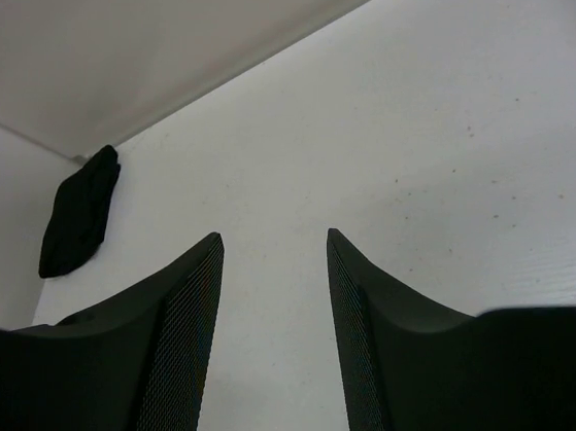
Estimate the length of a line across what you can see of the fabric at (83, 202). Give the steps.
Real span ≈ 22.9 cm
Edge pixels: (63, 273), (99, 151)
Span in pixels = √((99 − 63)² + (273 − 151)²) = 127 px
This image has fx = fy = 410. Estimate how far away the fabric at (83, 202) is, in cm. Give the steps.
Distance from the camera = focal length × real span / span in pixels = 410 × 22.9 / 127 = 73.9 cm
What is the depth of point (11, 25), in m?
0.581
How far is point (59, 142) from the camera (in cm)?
84.5
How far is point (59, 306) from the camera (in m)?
0.674
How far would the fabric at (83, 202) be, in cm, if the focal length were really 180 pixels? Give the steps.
Distance from the camera = focal length × real span / span in pixels = 180 × 22.9 / 127 = 32.5 cm
